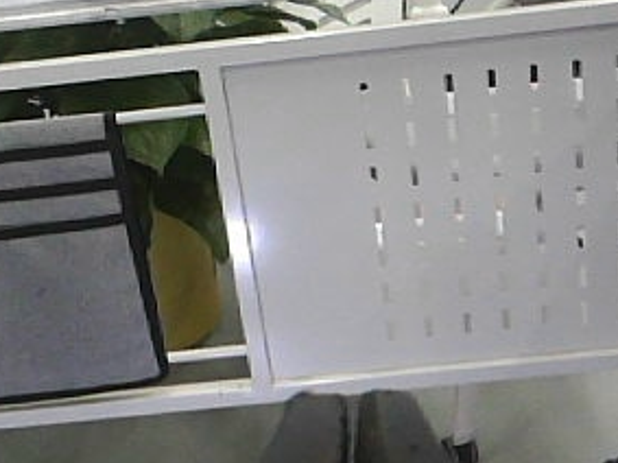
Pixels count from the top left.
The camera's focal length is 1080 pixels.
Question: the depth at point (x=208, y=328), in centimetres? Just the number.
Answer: 190.8

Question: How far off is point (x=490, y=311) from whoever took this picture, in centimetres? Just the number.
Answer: 108.0

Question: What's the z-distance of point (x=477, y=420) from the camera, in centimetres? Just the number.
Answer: 169.0

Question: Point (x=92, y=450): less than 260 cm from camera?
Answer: Yep.

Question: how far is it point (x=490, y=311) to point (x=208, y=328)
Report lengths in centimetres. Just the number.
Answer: 90.6

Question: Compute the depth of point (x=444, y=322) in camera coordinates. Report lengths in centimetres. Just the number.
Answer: 108.7

